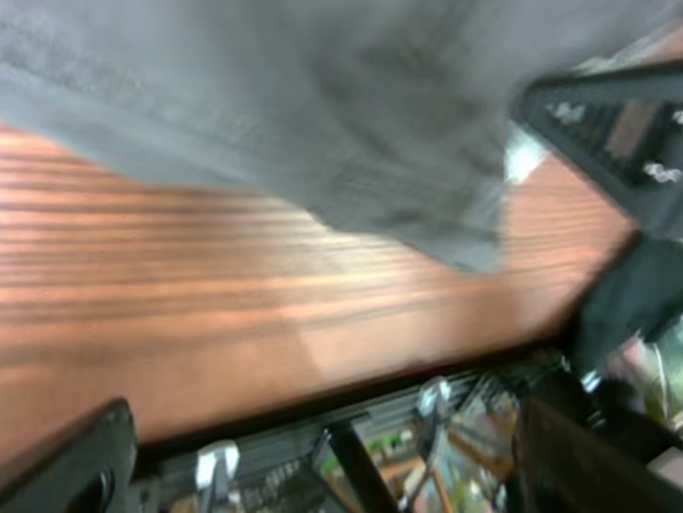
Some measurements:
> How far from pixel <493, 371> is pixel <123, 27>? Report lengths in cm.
45.9
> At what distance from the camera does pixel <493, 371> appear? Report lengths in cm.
49.3
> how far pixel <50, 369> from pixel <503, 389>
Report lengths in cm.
42.8
